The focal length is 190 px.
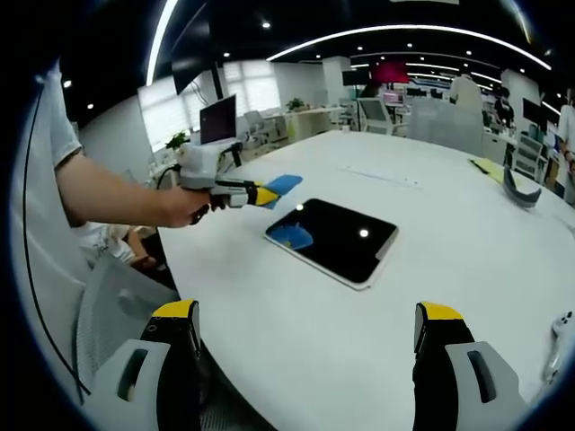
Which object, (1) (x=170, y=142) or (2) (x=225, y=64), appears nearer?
(1) (x=170, y=142)

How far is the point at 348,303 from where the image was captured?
0.768 feet

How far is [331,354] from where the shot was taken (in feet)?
0.590

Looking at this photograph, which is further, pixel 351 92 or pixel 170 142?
pixel 351 92

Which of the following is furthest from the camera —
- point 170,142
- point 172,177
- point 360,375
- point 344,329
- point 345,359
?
point 170,142

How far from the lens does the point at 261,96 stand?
4225 millimetres

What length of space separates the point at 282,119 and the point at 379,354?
4.742 metres

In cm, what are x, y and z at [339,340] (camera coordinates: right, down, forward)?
(4.9, 14.7, 19.3)

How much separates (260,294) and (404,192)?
1.353 feet

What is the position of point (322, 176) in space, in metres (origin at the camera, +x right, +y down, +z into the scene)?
(0.076, -0.135, 0.576)

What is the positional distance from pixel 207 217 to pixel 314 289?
1.243 feet

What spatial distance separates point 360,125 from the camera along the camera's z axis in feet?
11.465

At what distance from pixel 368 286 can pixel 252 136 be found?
4.290 m

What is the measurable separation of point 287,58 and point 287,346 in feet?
20.815

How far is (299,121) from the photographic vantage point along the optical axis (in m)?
3.476

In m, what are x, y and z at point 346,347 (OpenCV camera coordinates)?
(0.057, 0.152, 0.183)

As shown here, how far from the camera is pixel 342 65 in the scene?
432.0 centimetres

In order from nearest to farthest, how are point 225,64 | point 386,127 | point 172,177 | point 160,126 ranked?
1. point 172,177
2. point 386,127
3. point 160,126
4. point 225,64

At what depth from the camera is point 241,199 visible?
0.320 meters

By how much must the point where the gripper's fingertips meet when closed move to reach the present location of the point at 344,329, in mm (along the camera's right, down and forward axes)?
(46, 81, 76)

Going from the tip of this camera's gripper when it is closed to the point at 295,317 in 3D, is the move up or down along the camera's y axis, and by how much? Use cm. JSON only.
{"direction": "down", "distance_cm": 7.5}

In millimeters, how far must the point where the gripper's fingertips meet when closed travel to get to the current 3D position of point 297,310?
132

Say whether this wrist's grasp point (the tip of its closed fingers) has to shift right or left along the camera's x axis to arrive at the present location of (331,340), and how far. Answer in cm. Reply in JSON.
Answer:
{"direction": "right", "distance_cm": 2.9}

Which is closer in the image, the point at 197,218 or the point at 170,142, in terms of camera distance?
the point at 197,218

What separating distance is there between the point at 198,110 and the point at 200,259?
4.528 meters

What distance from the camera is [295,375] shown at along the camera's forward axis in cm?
16.3

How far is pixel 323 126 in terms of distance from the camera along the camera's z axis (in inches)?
153.67
